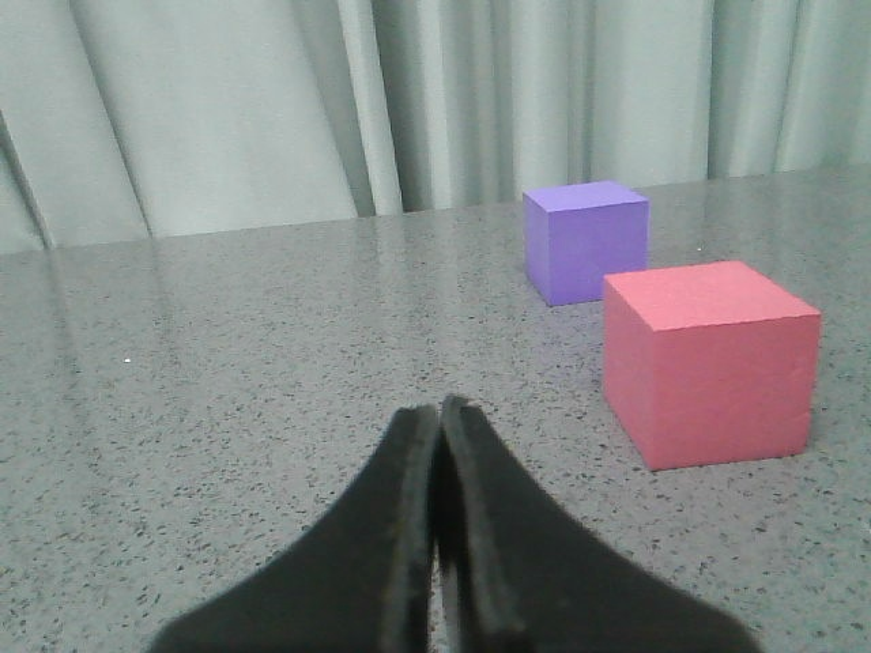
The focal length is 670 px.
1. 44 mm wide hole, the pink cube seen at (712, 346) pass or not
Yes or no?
no
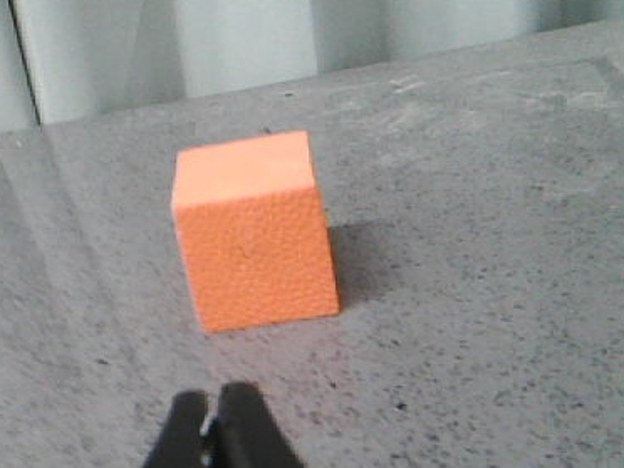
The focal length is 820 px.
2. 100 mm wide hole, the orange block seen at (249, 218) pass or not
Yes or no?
yes
